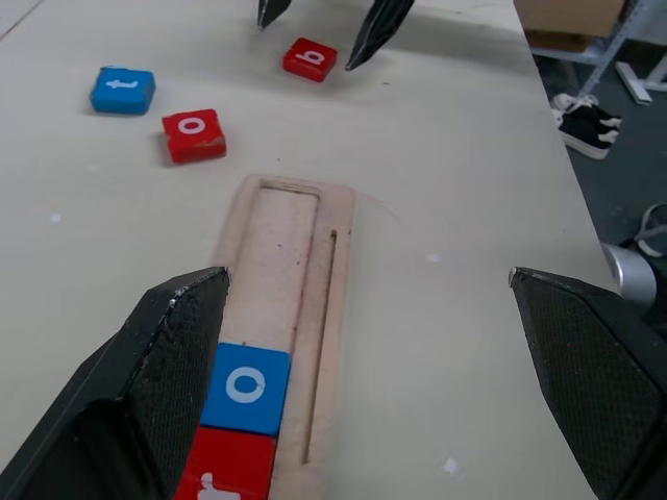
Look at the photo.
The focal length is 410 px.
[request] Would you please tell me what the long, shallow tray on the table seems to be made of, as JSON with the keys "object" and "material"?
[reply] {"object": "tray", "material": "wood"}
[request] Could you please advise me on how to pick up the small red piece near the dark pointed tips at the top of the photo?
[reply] Grip it gently by two opposite sides and lift it straight up so that it doesn't slip.
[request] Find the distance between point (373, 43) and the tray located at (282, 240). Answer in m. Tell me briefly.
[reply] I get 0.150 m.
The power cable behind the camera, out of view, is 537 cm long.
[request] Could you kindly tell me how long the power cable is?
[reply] The power cable is 537 cm long.
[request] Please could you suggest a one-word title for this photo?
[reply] Letters
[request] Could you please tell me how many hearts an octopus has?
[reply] An octopus has three hearts.
